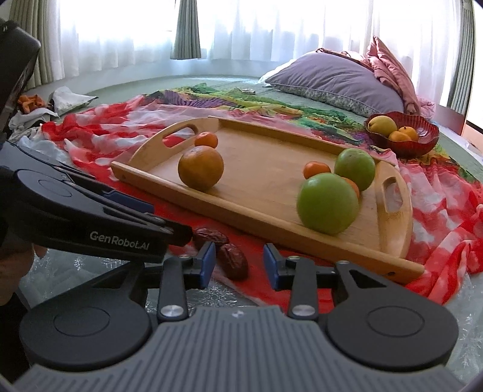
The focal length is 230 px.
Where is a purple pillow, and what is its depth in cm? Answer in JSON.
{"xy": [331, 79], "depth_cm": 84.0}
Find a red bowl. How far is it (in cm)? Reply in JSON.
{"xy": [428, 132], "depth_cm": 42.0}
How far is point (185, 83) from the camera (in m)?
1.211
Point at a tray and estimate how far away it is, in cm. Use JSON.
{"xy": [254, 197], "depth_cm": 25.8}
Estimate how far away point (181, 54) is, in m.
1.518
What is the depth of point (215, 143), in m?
0.339
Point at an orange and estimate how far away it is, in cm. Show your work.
Pixel: (200, 166)
Endpoints: (184, 183), (217, 151)
Size in pixels = √((217 − 184)² + (183 − 151)²) = 46 px
Real size ≈ 5.0 cm
Depth = focal length × real size ÷ size in pixels = 230 × 5.0 ÷ 46 = 25.0 cm
